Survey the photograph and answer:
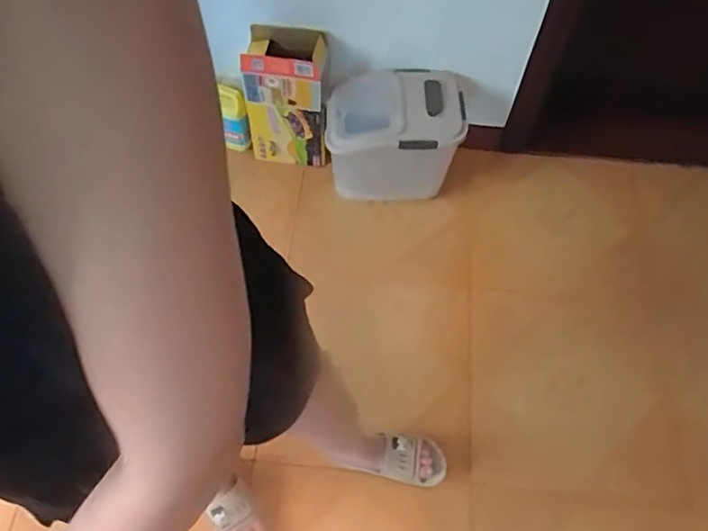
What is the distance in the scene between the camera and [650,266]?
1527mm

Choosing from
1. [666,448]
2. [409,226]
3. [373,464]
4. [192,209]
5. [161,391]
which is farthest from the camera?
[409,226]

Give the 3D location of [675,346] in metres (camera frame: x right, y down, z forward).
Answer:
(0.812, 0.206, 1.458)

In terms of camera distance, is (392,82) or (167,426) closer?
(167,426)

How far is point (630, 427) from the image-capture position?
1.38 meters

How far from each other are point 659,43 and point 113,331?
1145 millimetres

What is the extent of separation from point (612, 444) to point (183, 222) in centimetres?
142.0

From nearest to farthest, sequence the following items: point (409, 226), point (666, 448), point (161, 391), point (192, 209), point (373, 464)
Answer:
point (192, 209) < point (161, 391) < point (373, 464) < point (666, 448) < point (409, 226)

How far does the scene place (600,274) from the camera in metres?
1.53

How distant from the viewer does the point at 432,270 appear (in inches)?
62.47

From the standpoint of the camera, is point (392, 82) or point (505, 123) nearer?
point (392, 82)

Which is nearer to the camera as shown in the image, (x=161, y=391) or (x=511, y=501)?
(x=161, y=391)

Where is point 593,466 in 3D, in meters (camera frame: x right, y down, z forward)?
(0.562, 0.473, 1.355)

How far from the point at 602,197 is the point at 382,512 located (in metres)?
1.01

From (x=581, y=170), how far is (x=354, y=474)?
1020 mm

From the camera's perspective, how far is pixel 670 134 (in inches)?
61.99

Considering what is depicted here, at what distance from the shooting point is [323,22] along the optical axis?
1365 millimetres

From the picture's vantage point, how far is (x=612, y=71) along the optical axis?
1194 millimetres

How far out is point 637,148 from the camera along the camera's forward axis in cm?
162.8

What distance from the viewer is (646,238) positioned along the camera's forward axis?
5.058 feet

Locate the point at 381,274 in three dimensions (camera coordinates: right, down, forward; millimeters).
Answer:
(76, 26, 1592)

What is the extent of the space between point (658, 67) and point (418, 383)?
89.5 centimetres

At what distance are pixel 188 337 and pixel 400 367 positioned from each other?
1275 mm
